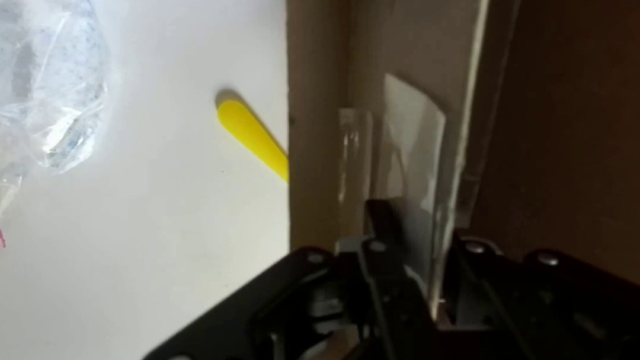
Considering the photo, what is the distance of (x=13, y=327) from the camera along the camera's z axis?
40.8 cm

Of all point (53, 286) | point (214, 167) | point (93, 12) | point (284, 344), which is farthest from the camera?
point (53, 286)

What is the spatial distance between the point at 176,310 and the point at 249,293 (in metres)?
0.34

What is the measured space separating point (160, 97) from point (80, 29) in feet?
0.22

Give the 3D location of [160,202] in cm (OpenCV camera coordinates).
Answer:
(-13.1, 1.8, 35.8)

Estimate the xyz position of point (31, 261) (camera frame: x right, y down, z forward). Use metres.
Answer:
(-0.250, 0.071, 0.377)

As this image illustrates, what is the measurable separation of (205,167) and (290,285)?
0.837ft

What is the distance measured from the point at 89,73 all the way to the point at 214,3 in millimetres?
103

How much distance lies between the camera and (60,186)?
1.140ft

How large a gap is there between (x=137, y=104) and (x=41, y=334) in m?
0.26

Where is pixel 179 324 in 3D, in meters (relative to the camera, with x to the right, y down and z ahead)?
(-0.135, 0.138, 0.415)

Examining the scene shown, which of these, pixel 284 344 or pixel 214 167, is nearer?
pixel 284 344

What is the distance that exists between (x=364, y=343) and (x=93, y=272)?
0.36 meters

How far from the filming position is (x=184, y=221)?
367 millimetres

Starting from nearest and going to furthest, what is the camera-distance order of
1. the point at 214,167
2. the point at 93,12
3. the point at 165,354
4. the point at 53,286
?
the point at 165,354
the point at 93,12
the point at 214,167
the point at 53,286

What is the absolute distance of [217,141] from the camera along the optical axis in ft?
1.11

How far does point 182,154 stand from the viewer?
0.34 metres

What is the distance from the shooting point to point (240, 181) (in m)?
0.35

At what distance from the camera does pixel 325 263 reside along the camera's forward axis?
0.12 meters

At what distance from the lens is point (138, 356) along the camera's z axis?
1.413 ft

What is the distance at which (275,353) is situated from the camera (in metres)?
0.10

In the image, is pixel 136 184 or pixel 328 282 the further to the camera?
pixel 136 184

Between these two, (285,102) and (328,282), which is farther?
(285,102)
